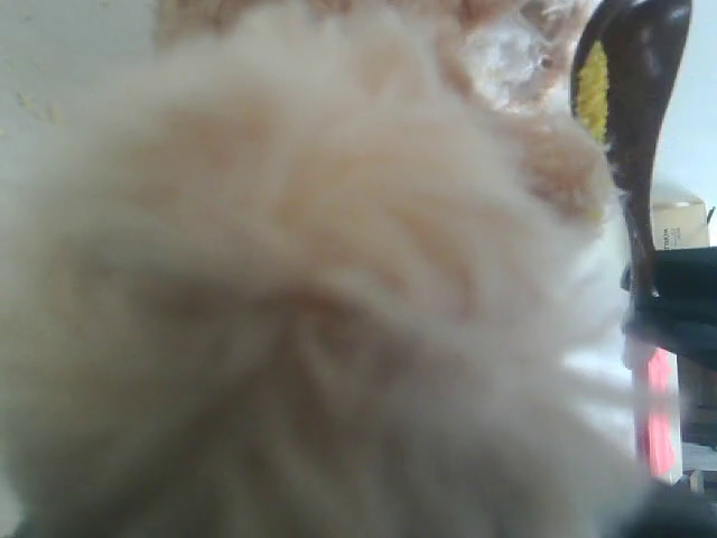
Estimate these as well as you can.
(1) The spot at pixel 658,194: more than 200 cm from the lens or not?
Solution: no
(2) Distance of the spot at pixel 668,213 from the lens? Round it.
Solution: Close to 128 cm.
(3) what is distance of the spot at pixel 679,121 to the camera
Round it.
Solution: It's 92 cm away.
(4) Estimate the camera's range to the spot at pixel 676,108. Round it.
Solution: Estimated at 88 cm.
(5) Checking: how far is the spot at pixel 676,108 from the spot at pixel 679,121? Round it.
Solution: My estimate is 5 cm.
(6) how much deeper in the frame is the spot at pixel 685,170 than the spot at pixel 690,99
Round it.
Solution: Around 25 cm deeper.
